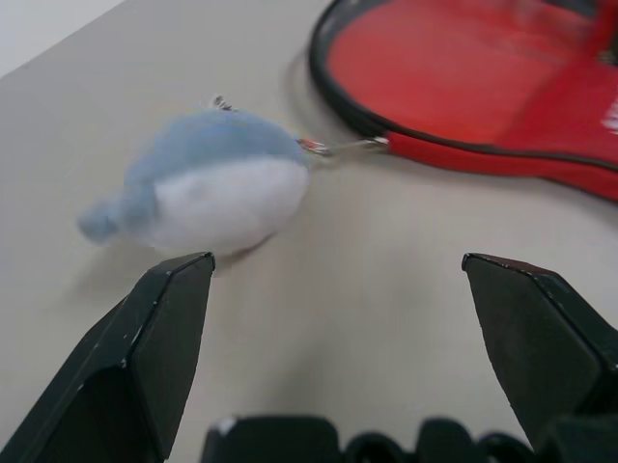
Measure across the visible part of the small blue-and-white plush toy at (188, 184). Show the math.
Real size ≈ 6.0 cm
Edge pixels: (149, 148), (252, 245)
Apparent size = √((252 - 149)² + (245 - 148)²) = 141 px
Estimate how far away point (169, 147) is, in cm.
14.8
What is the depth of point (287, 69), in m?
0.26
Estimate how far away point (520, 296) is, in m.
0.08
